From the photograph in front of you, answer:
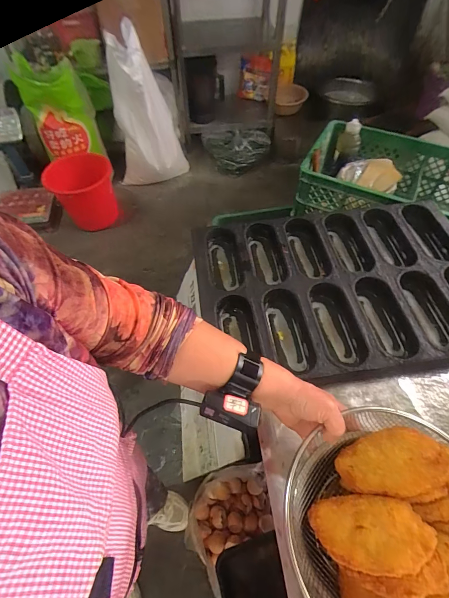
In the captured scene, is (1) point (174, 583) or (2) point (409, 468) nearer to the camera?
(2) point (409, 468)

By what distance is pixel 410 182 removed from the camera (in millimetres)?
1110

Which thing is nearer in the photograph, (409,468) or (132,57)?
(409,468)

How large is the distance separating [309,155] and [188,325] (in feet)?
2.636

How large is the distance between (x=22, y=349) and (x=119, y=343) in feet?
0.387

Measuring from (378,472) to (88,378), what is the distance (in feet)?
1.170

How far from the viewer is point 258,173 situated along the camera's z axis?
1.997 metres

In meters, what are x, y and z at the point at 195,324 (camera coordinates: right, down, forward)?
(-0.035, 0.031, 0.393)

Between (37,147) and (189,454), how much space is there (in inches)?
66.75

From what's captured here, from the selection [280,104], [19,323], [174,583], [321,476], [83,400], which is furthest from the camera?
[280,104]

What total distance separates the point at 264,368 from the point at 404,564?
0.231m

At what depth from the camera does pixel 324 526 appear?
0.383 metres

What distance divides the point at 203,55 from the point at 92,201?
0.943 meters

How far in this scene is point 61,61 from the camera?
146.9 centimetres

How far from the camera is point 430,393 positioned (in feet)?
1.896

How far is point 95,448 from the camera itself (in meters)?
0.270

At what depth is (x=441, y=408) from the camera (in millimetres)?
565

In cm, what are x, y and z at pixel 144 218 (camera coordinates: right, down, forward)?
(-47.4, -47.4, 189.4)

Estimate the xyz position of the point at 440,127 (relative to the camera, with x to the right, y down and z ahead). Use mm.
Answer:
(1159, -919, 1723)

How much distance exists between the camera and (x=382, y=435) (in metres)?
0.433

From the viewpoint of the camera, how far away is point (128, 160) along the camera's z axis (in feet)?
5.946

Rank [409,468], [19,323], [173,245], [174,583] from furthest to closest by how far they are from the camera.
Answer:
[173,245]
[174,583]
[409,468]
[19,323]

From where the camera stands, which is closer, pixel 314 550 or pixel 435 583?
pixel 435 583
